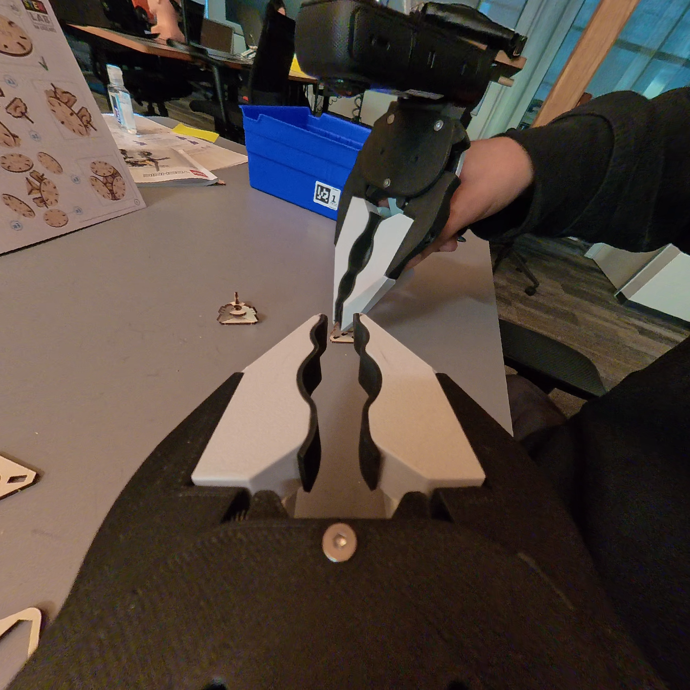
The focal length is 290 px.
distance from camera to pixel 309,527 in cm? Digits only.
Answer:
5.2
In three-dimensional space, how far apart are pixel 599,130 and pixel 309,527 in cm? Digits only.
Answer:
31.8
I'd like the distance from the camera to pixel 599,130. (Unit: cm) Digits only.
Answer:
21.4
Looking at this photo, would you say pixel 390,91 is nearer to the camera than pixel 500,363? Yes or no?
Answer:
Yes.
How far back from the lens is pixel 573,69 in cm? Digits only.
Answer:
190.6
